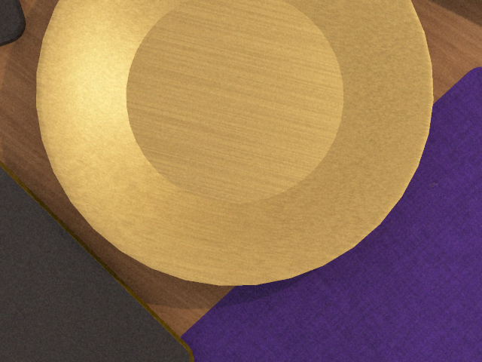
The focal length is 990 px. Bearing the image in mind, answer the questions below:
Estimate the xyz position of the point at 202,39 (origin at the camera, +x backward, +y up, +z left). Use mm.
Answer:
(-528, 75, 20)

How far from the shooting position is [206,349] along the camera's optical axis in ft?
1.676

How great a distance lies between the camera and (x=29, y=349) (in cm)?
50.3

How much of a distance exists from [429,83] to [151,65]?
14.5cm

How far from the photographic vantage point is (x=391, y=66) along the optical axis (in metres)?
0.514

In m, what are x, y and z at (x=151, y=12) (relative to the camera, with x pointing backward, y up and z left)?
(-0.528, 0.090, 0.047)

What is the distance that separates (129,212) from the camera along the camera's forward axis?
504 millimetres

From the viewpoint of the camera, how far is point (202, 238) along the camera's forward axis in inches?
19.88

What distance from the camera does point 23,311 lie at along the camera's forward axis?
505 millimetres

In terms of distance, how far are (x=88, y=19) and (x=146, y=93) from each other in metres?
0.049

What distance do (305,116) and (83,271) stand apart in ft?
0.462

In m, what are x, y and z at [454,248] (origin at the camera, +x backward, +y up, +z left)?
(-0.518, -0.035, -0.111)

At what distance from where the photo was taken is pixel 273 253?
0.499 meters

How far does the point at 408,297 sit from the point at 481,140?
0.301ft

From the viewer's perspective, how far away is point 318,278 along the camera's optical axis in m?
0.516

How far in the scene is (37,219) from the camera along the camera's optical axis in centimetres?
51.1

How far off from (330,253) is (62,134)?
5.83 inches

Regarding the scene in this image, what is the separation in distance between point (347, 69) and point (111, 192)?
140 mm
